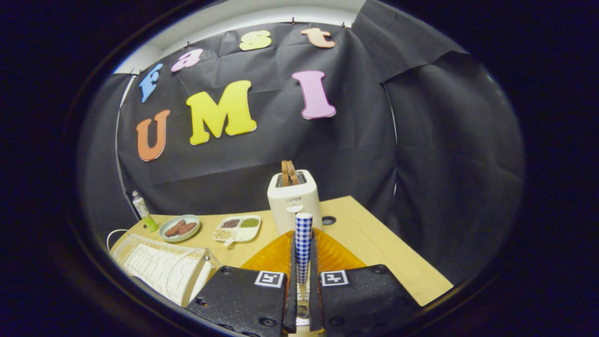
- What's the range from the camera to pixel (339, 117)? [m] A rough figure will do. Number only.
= 0.67
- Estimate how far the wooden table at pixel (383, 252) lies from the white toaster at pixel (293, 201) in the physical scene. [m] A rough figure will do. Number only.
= 0.29
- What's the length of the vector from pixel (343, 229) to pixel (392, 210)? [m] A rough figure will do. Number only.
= 0.55
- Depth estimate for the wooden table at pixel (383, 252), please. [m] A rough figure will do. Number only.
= 0.29
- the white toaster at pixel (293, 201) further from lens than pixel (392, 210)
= Nope
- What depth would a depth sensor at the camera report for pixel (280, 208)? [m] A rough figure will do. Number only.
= 0.35
